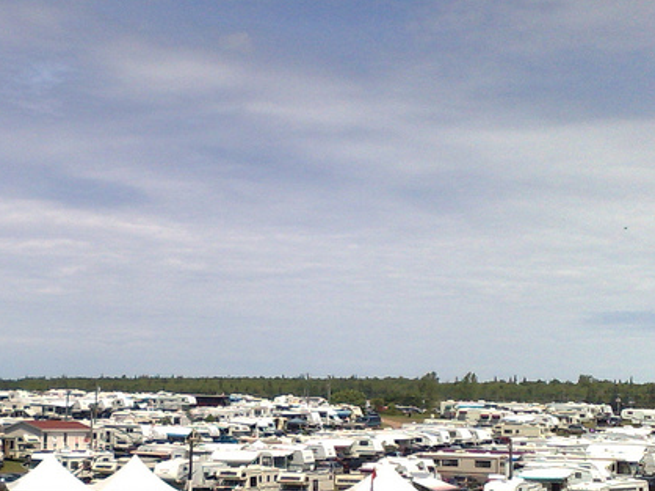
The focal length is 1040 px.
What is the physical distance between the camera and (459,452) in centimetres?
8125

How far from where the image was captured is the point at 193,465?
74858 millimetres

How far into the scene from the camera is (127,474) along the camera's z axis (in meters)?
55.6

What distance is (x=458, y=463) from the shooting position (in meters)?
79.7

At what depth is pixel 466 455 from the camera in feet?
262

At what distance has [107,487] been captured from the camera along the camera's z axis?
54.5m

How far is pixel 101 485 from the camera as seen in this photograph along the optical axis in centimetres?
5474
